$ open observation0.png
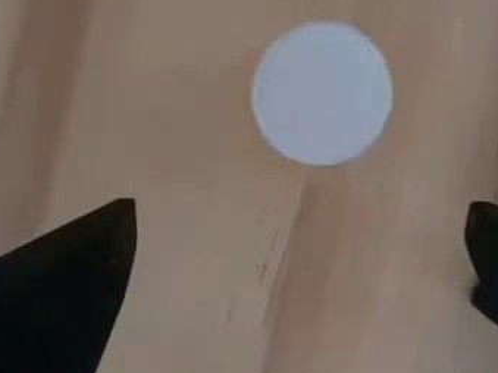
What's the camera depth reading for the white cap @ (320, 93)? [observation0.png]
Roughly 5.7 inches from the viewpoint.
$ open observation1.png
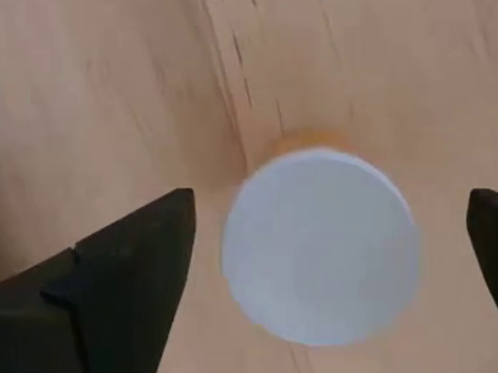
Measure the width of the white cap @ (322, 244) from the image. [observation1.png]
Around 1.8 inches, I'd say.
